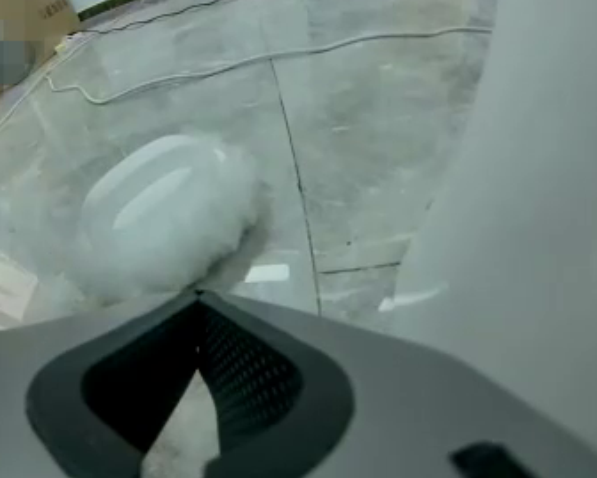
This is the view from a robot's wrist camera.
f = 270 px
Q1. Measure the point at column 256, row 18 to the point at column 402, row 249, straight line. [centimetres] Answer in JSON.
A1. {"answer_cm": 67.0}

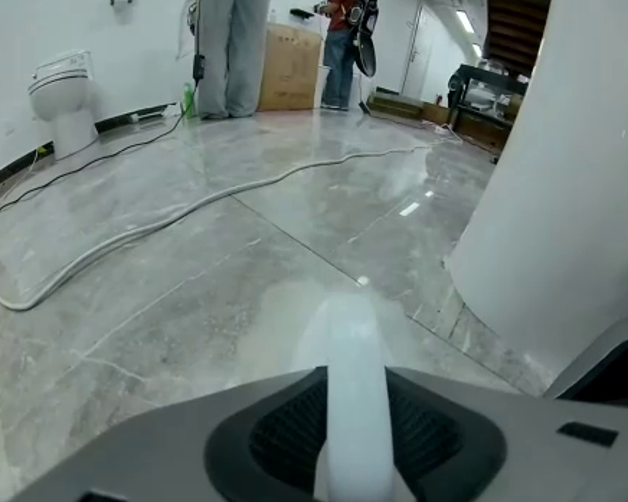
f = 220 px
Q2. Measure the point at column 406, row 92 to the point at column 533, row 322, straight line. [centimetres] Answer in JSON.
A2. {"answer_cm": 523.4}

